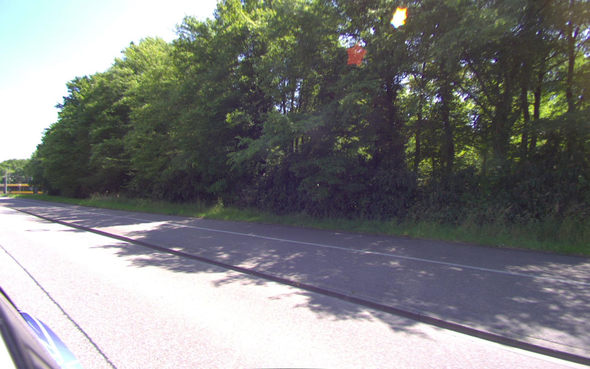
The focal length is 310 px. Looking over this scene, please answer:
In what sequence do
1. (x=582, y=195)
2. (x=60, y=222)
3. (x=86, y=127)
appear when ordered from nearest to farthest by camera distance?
(x=582, y=195), (x=60, y=222), (x=86, y=127)

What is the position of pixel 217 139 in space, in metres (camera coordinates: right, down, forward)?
(-4.16, -2.44, 17.46)

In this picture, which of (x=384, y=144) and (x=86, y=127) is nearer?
(x=384, y=144)

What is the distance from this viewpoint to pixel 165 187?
22.9 m

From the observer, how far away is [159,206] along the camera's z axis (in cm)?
1991

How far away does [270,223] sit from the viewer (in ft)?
39.6

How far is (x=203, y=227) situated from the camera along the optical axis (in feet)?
40.3

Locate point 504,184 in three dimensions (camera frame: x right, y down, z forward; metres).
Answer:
(7.43, 0.05, 10.62)

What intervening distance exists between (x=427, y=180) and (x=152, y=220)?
1367 centimetres

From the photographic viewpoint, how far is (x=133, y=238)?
1017cm

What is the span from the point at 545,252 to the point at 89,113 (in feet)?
133

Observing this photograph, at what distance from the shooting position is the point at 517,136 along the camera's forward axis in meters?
10.6

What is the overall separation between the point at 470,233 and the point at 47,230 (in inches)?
623

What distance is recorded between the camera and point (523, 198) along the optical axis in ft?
30.9

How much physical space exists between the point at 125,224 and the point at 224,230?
5.67 meters

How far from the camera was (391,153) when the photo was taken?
48.1ft

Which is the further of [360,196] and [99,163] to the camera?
[99,163]

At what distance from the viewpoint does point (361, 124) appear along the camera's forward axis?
44.2ft

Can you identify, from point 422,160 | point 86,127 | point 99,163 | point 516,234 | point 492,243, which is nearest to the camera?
point 492,243

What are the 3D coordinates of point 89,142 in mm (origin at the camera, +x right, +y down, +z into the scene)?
(-19285, -3780, 29369)

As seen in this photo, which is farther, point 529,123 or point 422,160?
point 422,160

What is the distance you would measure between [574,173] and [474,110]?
479 centimetres

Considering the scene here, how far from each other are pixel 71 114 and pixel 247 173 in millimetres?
33977
